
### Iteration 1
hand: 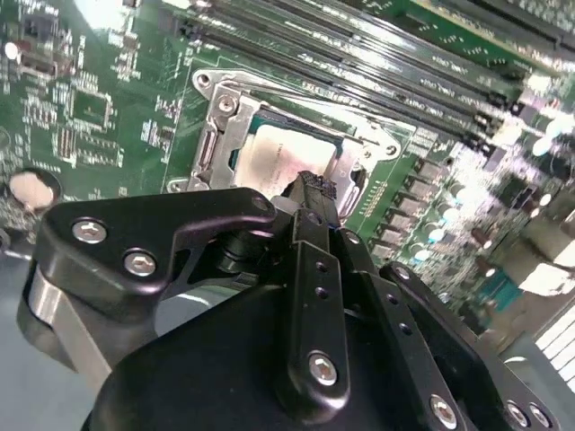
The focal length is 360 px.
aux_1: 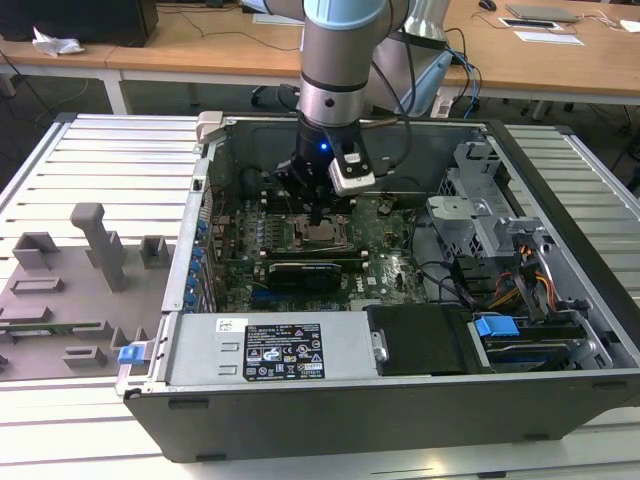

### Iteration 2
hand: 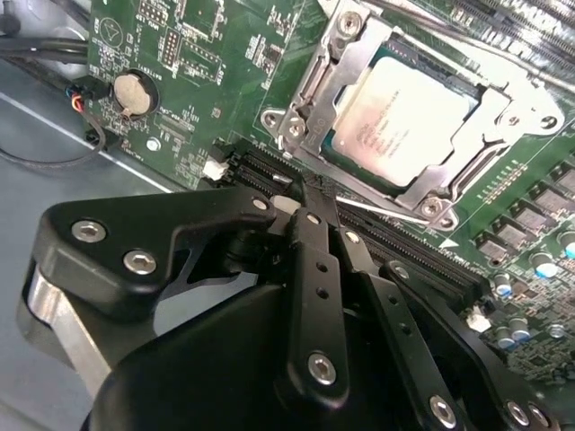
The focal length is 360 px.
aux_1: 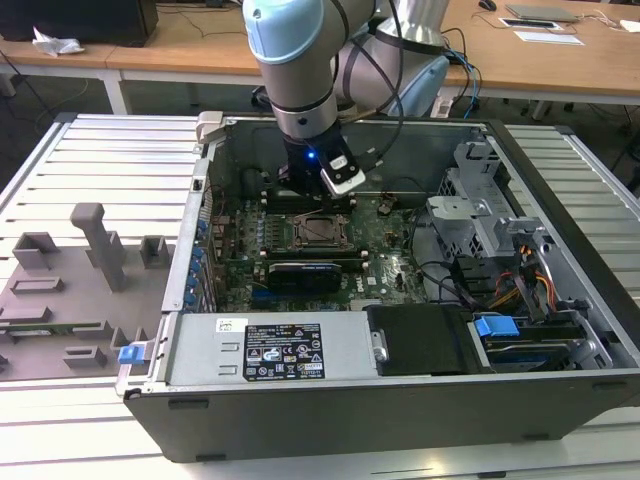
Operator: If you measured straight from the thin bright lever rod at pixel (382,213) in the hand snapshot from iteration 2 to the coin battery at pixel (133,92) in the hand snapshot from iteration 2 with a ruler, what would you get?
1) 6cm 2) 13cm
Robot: 2)
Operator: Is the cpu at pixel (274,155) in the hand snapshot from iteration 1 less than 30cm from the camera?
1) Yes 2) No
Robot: 1)
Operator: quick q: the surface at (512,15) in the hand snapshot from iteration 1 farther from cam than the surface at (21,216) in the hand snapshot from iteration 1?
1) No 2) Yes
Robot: 1)
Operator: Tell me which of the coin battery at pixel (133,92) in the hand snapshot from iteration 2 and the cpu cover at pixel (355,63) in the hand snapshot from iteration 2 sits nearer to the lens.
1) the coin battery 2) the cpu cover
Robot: 2)
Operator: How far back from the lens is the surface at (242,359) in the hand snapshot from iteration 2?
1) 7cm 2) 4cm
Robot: 1)
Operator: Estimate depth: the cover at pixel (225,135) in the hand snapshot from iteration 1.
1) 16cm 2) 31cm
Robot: 1)
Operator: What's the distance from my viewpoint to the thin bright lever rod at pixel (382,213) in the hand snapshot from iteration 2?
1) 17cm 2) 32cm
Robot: 1)
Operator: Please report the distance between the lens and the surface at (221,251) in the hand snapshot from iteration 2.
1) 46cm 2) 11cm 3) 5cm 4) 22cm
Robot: 2)
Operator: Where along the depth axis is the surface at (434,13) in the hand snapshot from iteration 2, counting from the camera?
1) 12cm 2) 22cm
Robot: 1)
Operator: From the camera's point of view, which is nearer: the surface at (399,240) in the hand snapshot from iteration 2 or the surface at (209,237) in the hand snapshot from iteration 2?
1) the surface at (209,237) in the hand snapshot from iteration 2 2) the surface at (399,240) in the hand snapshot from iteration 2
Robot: 1)
